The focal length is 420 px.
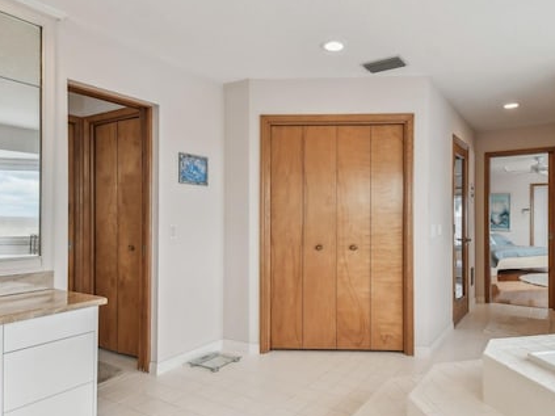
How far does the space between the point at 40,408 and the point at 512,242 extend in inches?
388

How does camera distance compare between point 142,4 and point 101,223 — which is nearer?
point 142,4

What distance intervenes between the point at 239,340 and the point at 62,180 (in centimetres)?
190

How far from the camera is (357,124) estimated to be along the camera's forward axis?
3.46 meters

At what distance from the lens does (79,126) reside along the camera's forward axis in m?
3.94

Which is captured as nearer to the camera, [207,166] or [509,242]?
[207,166]

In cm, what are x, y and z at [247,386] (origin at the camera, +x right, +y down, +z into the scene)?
(-20, 123, 291)

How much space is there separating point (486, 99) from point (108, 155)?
3.57 metres

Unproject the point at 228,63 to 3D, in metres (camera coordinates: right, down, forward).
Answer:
(-0.36, -1.11, 3.26)

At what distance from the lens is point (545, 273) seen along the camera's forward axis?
298 inches

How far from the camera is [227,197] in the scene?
374cm

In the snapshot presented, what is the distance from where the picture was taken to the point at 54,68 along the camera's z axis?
2596mm

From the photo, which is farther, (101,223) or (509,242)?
(509,242)

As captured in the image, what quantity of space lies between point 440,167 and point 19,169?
3.22 metres

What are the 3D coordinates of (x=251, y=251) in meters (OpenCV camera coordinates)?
(-0.21, 0.37, 3.59)

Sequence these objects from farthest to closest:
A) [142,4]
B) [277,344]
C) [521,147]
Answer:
[521,147] → [277,344] → [142,4]

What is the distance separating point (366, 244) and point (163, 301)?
65.9 inches

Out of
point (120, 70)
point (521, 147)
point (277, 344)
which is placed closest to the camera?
point (120, 70)

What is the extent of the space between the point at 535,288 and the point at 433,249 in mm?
3959

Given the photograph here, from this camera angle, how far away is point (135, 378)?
10.4 feet

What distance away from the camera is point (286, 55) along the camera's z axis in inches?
119

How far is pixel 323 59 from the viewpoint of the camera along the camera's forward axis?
3.06m

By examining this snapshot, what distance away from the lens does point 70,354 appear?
214 centimetres
